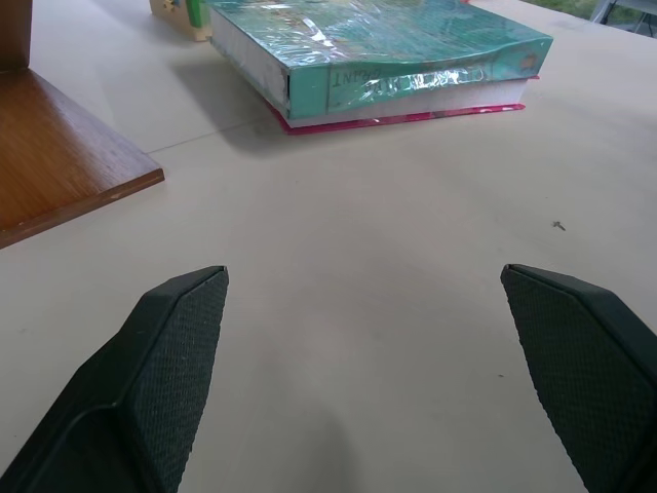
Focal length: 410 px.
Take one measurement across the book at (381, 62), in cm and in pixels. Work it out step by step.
True size ≈ 24.4 cm
Edge pixels: (233, 62), (542, 62)
Apparent size = 542 - 233 = 309 px
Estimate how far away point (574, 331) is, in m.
0.074
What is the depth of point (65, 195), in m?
0.193
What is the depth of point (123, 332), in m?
0.066
